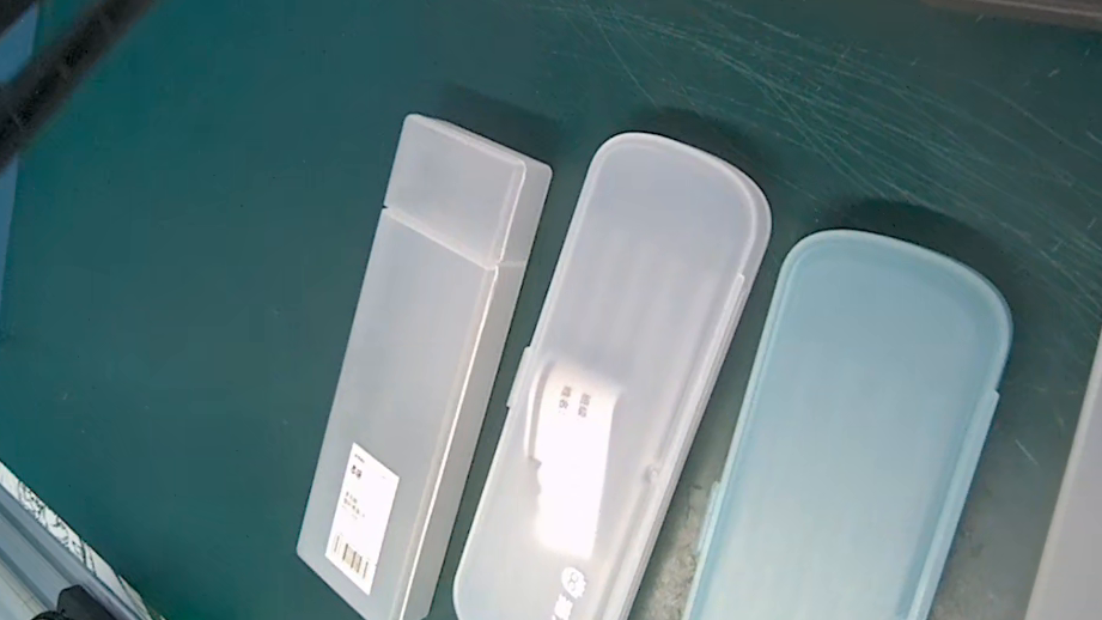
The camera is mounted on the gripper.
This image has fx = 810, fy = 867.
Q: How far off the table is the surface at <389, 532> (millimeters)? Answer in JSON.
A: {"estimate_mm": 19}
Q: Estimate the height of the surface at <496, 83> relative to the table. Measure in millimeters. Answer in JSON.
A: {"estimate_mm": 0}
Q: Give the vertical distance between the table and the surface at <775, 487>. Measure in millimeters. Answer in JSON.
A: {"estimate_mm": 15}
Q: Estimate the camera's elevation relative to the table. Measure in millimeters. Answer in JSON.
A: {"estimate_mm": 285}
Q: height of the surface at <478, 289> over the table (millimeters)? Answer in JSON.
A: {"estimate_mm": 18}
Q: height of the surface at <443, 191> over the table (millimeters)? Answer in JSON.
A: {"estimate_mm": 18}
